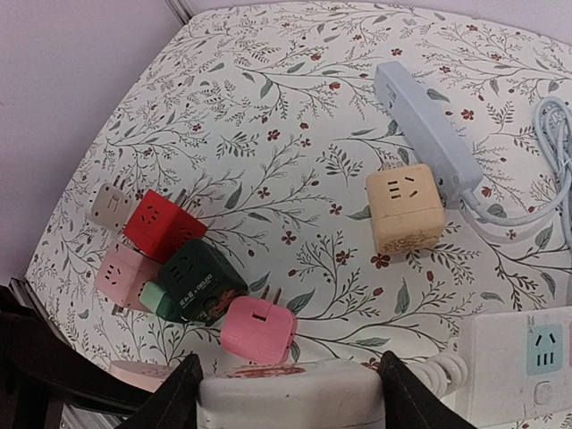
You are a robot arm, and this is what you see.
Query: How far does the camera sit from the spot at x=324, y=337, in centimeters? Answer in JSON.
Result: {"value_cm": 25.5}
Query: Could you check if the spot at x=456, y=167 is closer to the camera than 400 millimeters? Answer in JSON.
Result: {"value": true}
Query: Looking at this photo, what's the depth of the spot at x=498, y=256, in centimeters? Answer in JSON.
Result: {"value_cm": 23.2}
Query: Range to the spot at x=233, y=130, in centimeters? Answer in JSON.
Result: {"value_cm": 39.1}
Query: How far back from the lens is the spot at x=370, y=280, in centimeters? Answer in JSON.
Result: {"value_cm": 26.4}
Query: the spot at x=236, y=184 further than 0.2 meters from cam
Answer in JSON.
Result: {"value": true}
